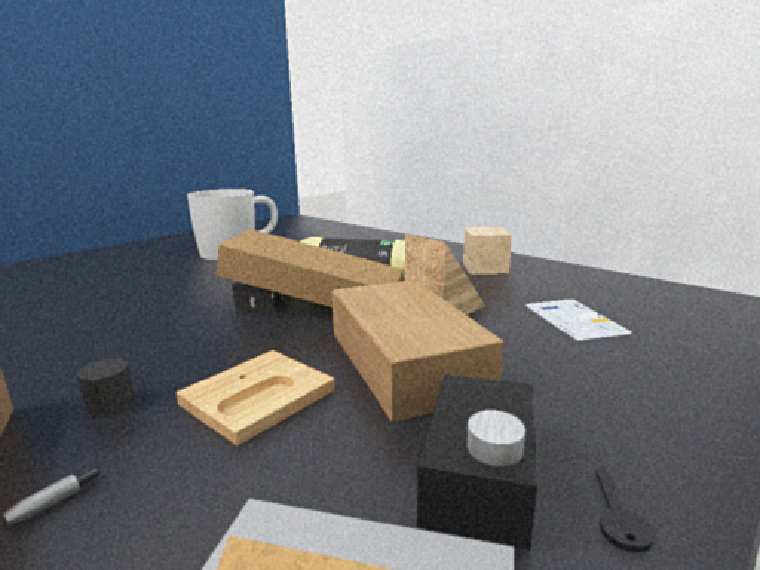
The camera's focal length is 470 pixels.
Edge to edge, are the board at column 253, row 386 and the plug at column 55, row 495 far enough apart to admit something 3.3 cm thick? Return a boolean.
true
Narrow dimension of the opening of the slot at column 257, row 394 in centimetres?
about 2.4 cm
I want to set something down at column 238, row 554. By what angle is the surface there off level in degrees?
about 29 degrees
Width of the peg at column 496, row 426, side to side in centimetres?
about 2.5 cm
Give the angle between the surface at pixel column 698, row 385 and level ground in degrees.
about 0 degrees
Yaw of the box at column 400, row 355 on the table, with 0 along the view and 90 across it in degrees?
about 20 degrees
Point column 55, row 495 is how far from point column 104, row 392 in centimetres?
about 7.8 cm
